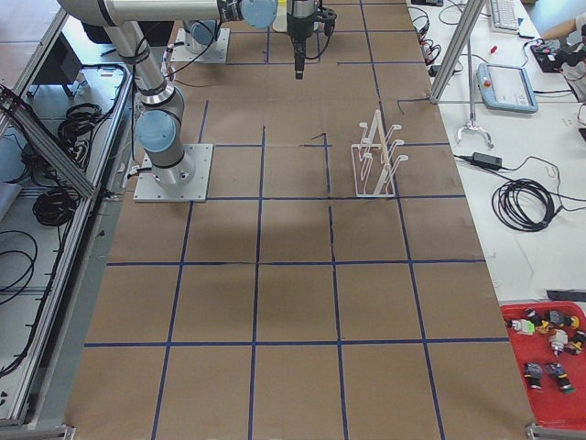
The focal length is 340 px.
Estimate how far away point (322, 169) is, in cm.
124.3
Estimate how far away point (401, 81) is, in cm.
147.6
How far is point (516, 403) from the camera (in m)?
0.865
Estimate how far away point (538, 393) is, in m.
0.924
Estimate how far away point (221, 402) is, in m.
0.877
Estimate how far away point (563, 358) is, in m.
0.978
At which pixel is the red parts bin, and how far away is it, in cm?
(548, 337), 100.0 cm
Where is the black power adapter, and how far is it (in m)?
(482, 158), 1.330 m
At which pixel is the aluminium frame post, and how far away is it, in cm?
(470, 18), 109.8 cm
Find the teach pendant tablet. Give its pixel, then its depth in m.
(504, 88), 1.519 m
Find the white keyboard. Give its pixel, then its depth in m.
(505, 19), 1.765 m
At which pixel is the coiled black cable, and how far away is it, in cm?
(522, 205), 121.9 cm
